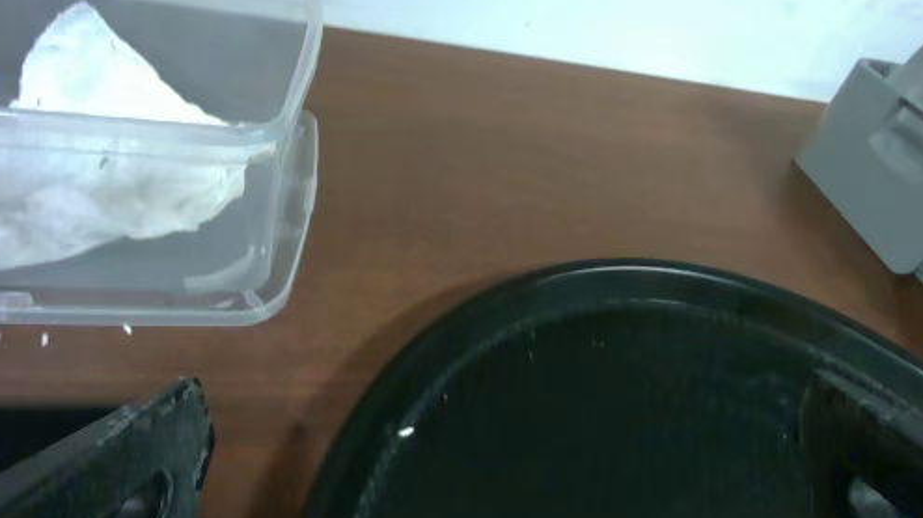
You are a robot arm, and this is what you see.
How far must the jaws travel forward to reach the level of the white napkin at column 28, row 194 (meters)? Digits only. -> 0.150
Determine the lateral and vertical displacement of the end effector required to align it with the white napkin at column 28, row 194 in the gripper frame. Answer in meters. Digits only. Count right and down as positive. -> [-0.197, 0.037]
